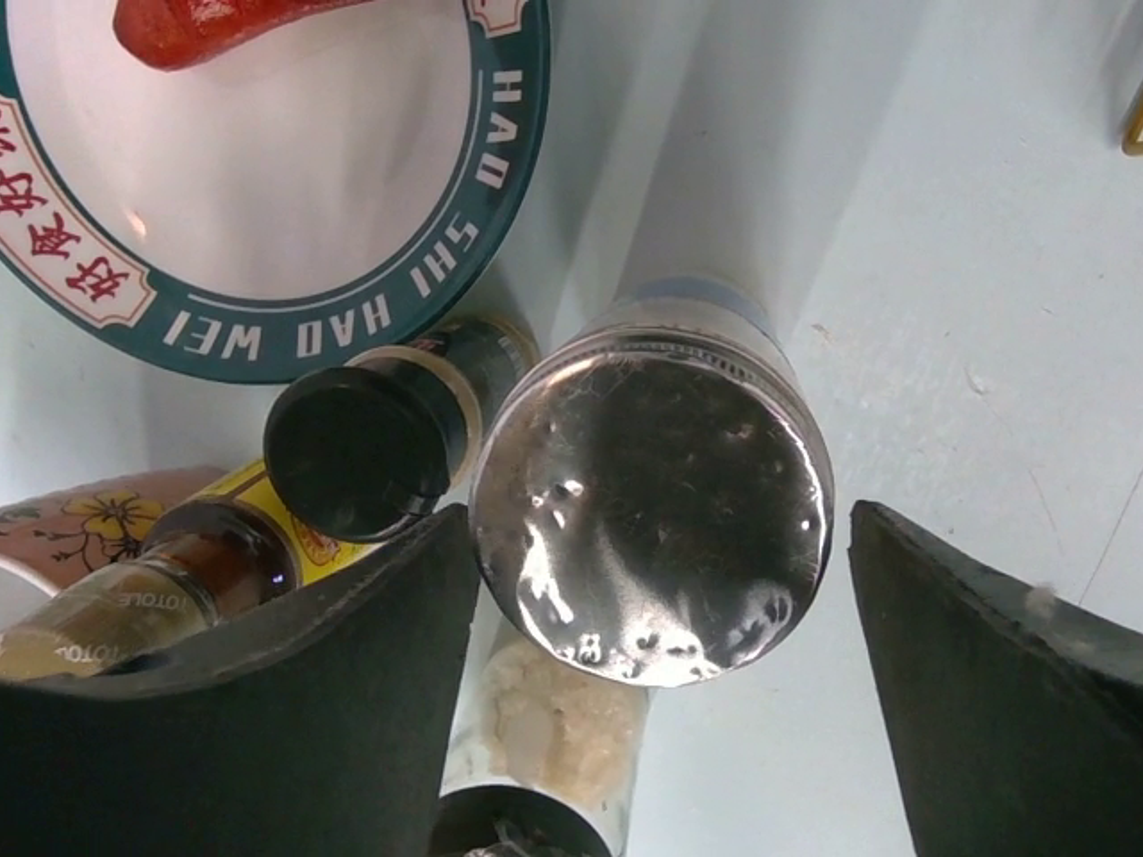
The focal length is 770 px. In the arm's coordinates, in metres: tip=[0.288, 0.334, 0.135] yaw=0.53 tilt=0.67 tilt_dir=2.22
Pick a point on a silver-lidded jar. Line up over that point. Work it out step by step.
Silver-lidded jar: pixel (656, 509)
Going straight down, the gripper lands at: (664, 519)
Offset right in the picture ≈ 0.002 m
Offset up in the picture ≈ 0.013 m
Picture right, in the arm's axes = (cos(yaw), sin(yaw)) = (cos(0.53), sin(0.53)) = (0.863, 0.506)
Picture up, in the arm's axes = (-sin(yaw), cos(yaw)) = (-0.506, 0.863)
Move = offset right × picture right + offset up × picture up = 0.002 × (0.863, 0.506) + 0.013 × (-0.506, 0.863) = (-0.005, 0.012) m
Goal = tip + move = (0.288, 0.334) + (-0.005, 0.012) = (0.283, 0.346) m
Length of the move = √((-0.005)² + 0.012²) = 0.013 m
Lined up before moving (within 0.02 m)? 0.013 < 0.02, so yes
